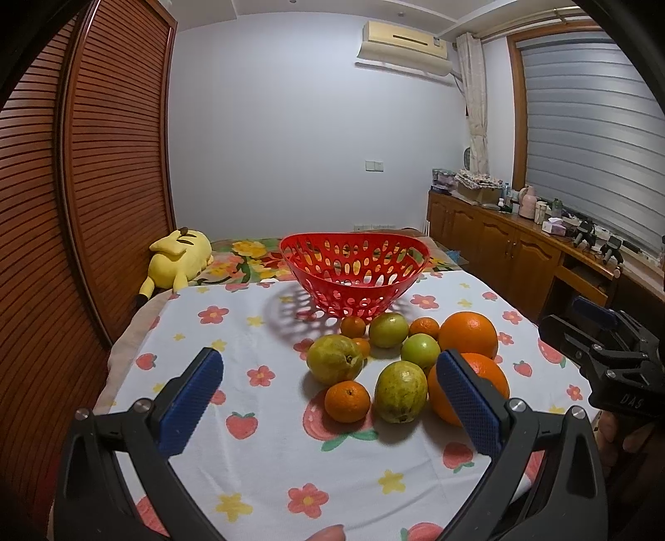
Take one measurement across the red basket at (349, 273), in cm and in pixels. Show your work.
True span ≈ 16.9 cm
Edges: (295, 276), (417, 276)
Span in the image = 417 - 295 = 122 px
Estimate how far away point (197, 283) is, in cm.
96.7
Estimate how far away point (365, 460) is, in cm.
19.4
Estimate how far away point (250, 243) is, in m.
1.47
